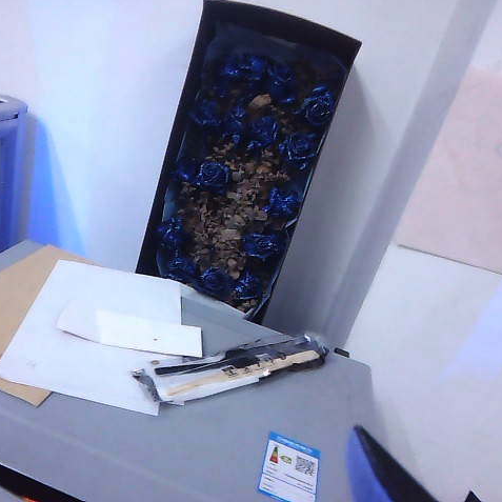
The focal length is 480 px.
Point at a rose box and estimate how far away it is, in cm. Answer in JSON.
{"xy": [251, 155], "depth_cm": 70.3}
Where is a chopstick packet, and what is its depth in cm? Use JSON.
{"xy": [236, 365], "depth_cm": 46.7}
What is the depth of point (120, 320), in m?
0.498
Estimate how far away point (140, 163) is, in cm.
83.2
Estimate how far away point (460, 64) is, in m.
0.538
